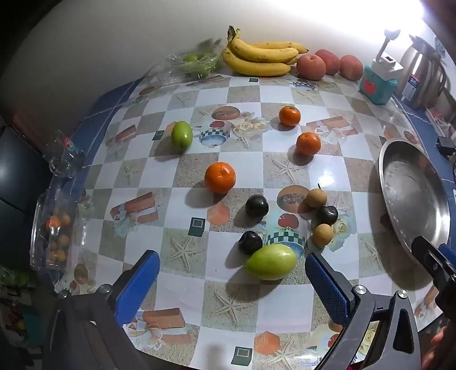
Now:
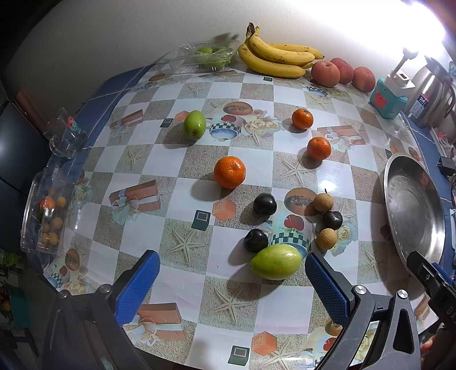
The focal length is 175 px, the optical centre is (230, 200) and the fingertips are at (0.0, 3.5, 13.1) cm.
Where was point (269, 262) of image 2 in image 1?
[264, 262]
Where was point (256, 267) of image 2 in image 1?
[251, 268]
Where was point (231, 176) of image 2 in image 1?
[221, 182]
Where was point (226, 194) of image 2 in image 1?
[219, 200]
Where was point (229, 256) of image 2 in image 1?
[225, 259]
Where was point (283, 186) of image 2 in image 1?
[275, 186]
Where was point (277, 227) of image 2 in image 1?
[271, 227]
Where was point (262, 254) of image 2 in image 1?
[256, 255]
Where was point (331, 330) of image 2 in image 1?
[335, 326]
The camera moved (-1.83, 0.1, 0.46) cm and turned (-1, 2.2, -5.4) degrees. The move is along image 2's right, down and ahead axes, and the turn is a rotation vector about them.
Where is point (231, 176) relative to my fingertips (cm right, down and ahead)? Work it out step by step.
Same point in image 1: (221, 182)
Lens distortion: small
With the camera's turn undone = (221, 182) rotated by (1, -2.2, 5.4) degrees = (216, 178)
Parallax in x = 216 - 231 = -15 px
Pixels from centre = 216 - 230 = -14 px
Depth = (focal length * move right - pixels from centre * move ahead) / parallax = (175 * (-1.83) - (-14) * 0.46) / (-15) = (-320.25 - (-6.44)) / (-15) = -313.81 / (-15) = 20.9 cm
Right of the camera = (x - centre x) * depth / focal length = (231 - 230) * 20.9 / 175 = 0.1 cm
Down from the camera = (y - centre y) * depth / focal length = (176 - 200) * 20.9 / 175 = -2.9 cm
Offset = (right, down, depth) - fingertips = (0.1, -2.9, 20.9) - (0.0, 3.5, 13.1) = (0.1, -6.4, 7.8) cm
Would closing now pinch that exact spot? no
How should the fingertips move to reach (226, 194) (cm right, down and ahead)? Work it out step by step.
Same point in image 1: (219, 200)
Lens distortion: small
With the camera's turn undone = (219, 200) rotated by (1, -2.2, 5.4) degrees = (212, 196)
Parallax in x = 212 - 226 = -14 px
Pixels from centre = 212 - 230 = -18 px
Depth = (focal length * move right - pixels from centre * move ahead) / parallax = (175 * (-1.83) - (-18) * 0.46) / (-14) = (-320.25 - (-8.28)) / (-14) = -311.97 / (-14) = 22.3 cm
Right of the camera = (x - centre x) * depth / focal length = (226 - 230) * 22.3 / 175 = -0.5 cm
Down from the camera = (y - centre y) * depth / focal length = (194 - 200) * 22.3 / 175 = -0.8 cm
Offset = (right, down, depth) - fingertips = (-0.5, -0.8, 22.3) - (0.0, 3.5, 13.1) = (-0.5, -4.3, 9.2) cm
Would closing now pinch that exact spot? no
